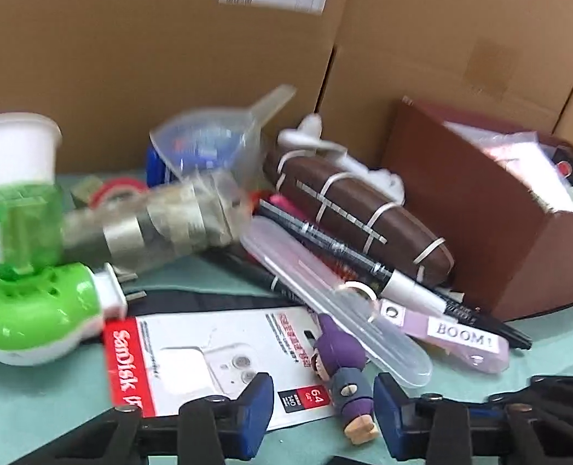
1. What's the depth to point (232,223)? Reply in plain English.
Point (232,223) sits about 0.234 metres away.
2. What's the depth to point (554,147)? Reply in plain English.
Point (554,147) sits about 0.437 metres away.
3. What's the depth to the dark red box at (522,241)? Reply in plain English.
The dark red box at (522,241) sits about 0.229 metres away.
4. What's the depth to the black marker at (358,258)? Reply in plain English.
The black marker at (358,258) sits about 0.251 metres away.
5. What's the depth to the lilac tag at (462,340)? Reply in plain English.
The lilac tag at (462,340) sits about 0.222 metres away.
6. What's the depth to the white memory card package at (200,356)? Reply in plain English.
The white memory card package at (200,356) sits about 0.190 metres away.
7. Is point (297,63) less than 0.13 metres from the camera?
no
